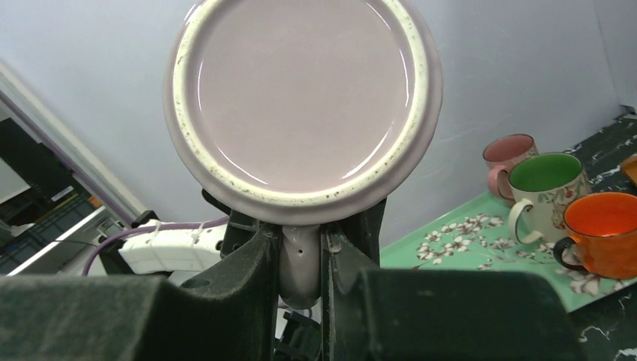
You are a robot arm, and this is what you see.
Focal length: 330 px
Need depth of point (335, 101) from the camera.
A) 0.11 m B) 0.08 m C) 0.04 m D) 0.05 m
Answer: A
what depth is point (247, 65) at
A) 0.24 m B) 0.12 m C) 0.49 m D) 0.06 m
Answer: B
Give an estimate of the distance between point (340, 302) and point (502, 147).
A) 1.30 m B) 0.65 m C) 0.32 m D) 2.62 m
Answer: B
